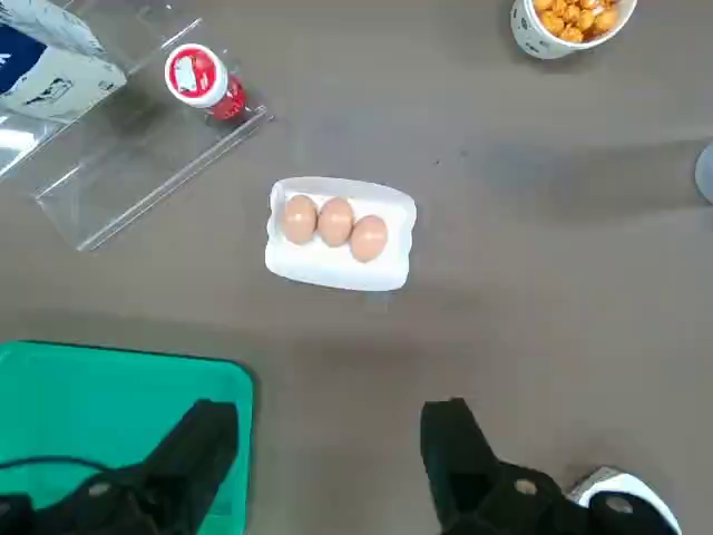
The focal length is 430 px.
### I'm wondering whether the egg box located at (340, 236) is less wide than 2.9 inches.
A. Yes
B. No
B

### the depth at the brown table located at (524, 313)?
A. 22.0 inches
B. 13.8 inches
A

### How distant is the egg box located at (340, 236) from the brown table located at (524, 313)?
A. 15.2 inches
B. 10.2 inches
B

